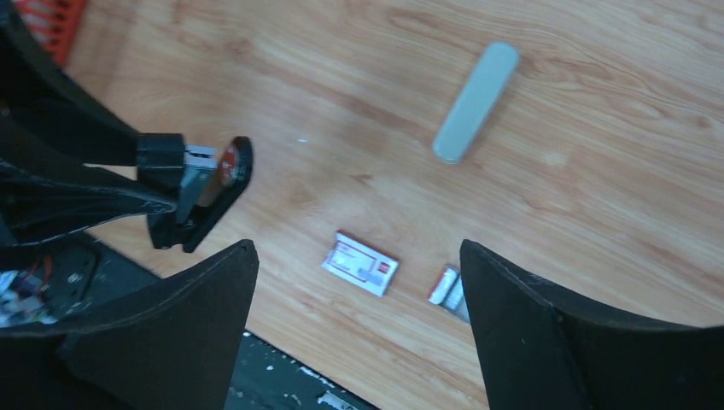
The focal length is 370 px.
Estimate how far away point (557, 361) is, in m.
0.07
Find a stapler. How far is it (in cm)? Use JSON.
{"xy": [198, 183], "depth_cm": 22.3}
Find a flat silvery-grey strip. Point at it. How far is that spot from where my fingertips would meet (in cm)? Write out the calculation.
Where the fingertips would meet: at (343, 247), depth: about 14.9 cm
Flat silvery-grey strip: at (475, 102), depth: about 30.0 cm
Forward = object depth - fingertip depth = 30.0 - 14.9 = 15.1 cm
Right of the fingertips: about 10.2 cm
Down from the fingertips: about -10.0 cm
Distance = sqrt(forward^2 + right^2 + down^2) = sqrt(15.1^2 + 10.2^2 + (-10.0)^2) = 20.8 cm
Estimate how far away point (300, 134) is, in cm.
38.0
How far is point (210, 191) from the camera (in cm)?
24.2
